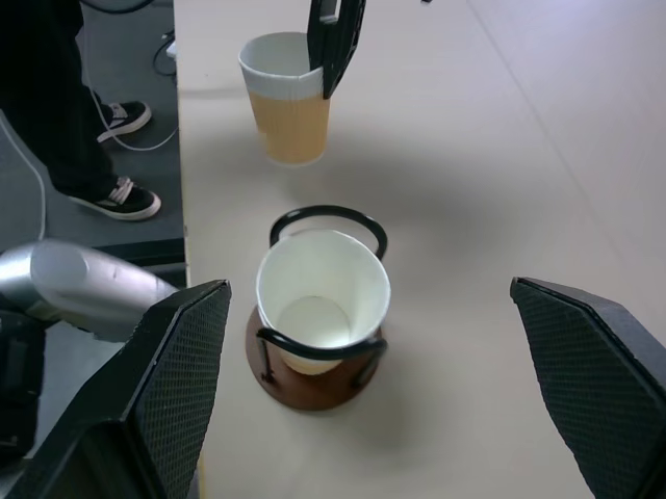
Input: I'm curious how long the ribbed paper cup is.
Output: ~0.10 m
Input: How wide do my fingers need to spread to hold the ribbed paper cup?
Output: ~0.06 m
